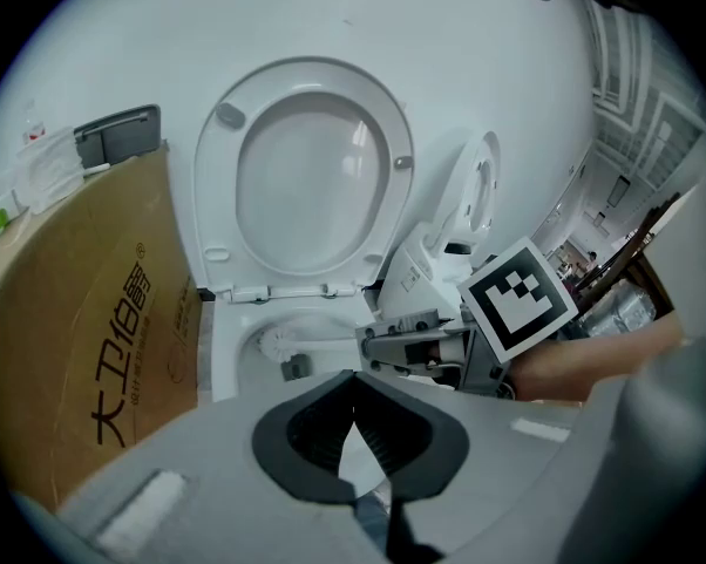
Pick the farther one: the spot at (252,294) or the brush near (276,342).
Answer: It's the brush near (276,342).
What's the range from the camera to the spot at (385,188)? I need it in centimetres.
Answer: Maybe 29.1 centimetres.
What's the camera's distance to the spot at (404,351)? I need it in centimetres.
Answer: Looks like 16.4 centimetres.
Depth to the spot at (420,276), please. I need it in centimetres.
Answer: Depth: 68.2 centimetres.
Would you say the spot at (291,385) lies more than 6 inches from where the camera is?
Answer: Nope.
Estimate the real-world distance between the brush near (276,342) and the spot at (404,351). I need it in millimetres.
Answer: roughly 346 millimetres
